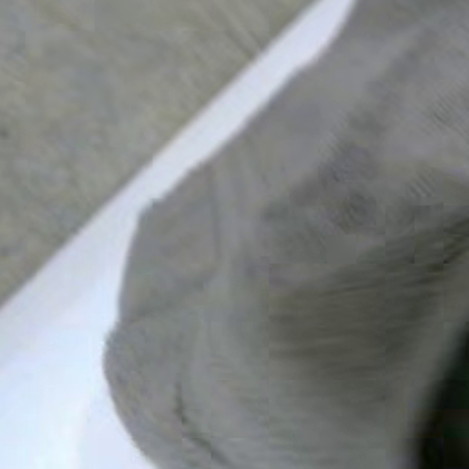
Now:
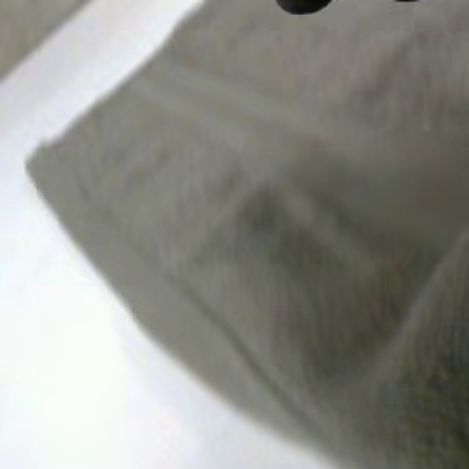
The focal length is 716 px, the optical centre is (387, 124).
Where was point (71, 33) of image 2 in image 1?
[112, 217]
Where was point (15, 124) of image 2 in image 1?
[49, 324]
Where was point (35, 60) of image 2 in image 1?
[73, 249]
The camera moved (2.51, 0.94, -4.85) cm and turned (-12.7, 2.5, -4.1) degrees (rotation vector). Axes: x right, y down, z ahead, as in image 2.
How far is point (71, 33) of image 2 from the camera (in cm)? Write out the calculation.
In image 1: (112, 217)
Lens distortion: small
Without the rotation = (112, 217) rotated by (12.7, -2.5, 4.1) degrees = (75, 37)
Shift in x = 75 - 71 = 4 px, too small to triangulate
Depth by eye: about 60.4 cm
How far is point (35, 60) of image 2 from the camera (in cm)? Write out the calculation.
In image 1: (73, 249)
Lens distortion: small
Without the rotation = (73, 249) rotated by (12.7, -2.5, 4.1) degrees = (36, 66)
Shift in y = 66 - 60 = 6 px, too small to triangulate
Depth by eye: about 61.3 cm
